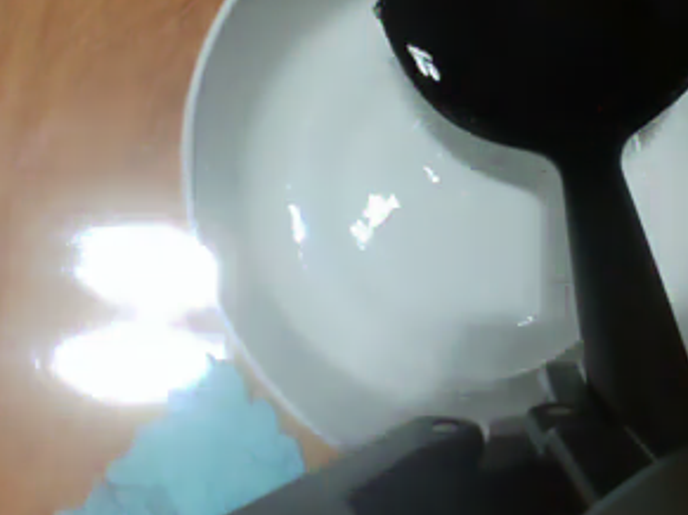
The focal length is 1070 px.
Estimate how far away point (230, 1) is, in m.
0.316
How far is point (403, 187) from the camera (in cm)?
36.4
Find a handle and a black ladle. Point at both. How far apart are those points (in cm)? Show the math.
Handle: pixel (639, 374), depth ≈ 15.5 cm
Black ladle: pixel (552, 8), depth ≈ 24.7 cm
Offset across the image ≈ 6.5 cm
Depth offset = 24.7 - 15.5 = 9.2 cm
Distance = sqrt(offset across the image^2 + depth offset^2) = sqrt(6.5^2 + 9.2^2) = 11.3 cm
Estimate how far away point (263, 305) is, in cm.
30.2
